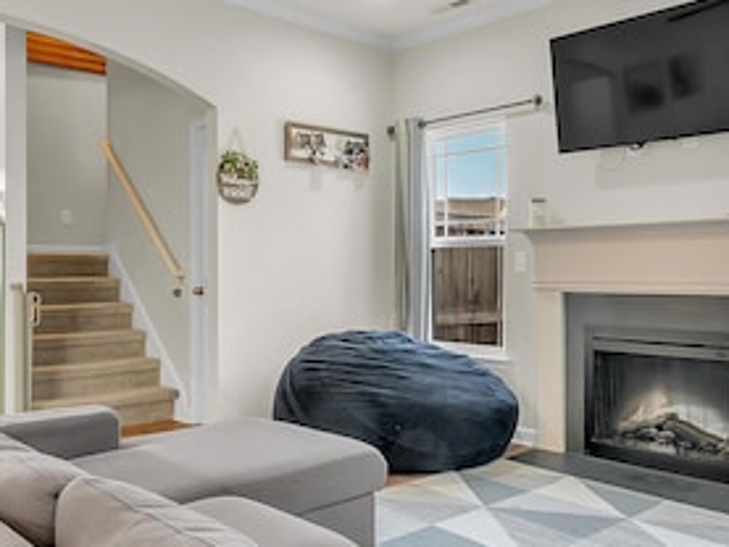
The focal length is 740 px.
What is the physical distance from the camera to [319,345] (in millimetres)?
4554

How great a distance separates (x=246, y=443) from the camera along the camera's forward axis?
2.75 meters

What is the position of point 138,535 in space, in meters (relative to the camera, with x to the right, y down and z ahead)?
(-0.33, 0.38, 1.10)

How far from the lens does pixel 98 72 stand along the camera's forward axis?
7088 mm

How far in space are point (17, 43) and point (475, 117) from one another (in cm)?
292

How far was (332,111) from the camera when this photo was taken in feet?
17.0

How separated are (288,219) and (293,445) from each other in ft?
8.00

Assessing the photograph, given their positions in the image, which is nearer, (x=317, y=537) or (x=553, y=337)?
(x=317, y=537)

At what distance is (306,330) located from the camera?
5.01 m

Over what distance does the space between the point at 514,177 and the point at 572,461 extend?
181cm

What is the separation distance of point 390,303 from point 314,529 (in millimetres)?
3599

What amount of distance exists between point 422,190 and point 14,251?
2636 millimetres

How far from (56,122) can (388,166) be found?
3.38 meters

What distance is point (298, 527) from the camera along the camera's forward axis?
6.24 ft

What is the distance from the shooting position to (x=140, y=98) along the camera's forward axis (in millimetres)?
5988

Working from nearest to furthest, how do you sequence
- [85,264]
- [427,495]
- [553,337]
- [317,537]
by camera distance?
[317,537]
[427,495]
[553,337]
[85,264]

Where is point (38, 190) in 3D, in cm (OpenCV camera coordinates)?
(-287, -73, 675)

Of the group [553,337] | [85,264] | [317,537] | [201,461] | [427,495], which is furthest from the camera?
[85,264]

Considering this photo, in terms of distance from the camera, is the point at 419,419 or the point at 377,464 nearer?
the point at 377,464

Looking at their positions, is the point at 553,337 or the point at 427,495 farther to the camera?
the point at 553,337

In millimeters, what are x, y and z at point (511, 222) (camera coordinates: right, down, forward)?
(969, -330, 4768)

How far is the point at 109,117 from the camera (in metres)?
6.16

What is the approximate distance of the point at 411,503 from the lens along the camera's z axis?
139 inches
